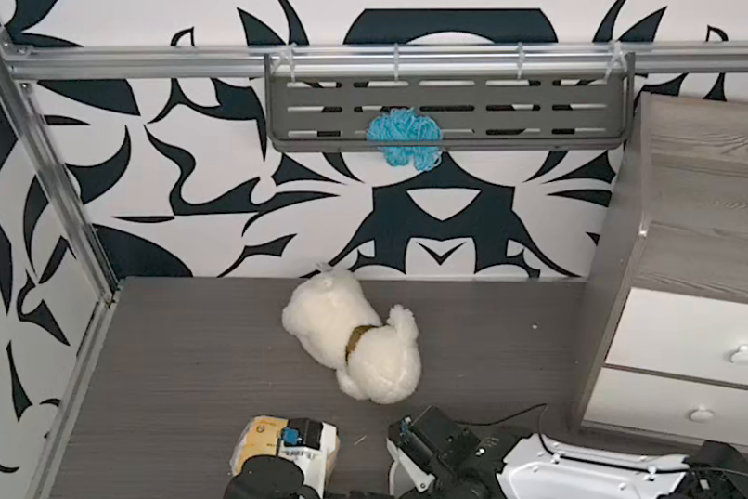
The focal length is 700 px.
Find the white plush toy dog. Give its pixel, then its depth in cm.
(377, 360), 101.7 cm
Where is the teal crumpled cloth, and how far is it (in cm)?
(410, 124), 92.0 cm
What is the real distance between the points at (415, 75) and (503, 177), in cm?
23.8
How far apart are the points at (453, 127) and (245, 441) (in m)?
0.519
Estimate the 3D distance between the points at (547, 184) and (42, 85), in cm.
75.1
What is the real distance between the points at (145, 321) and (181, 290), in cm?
9.3
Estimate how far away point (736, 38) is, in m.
0.949
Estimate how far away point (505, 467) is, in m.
0.662
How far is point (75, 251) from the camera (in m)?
1.162
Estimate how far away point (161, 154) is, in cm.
107.0
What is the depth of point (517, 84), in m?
0.960
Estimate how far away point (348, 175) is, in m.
1.105
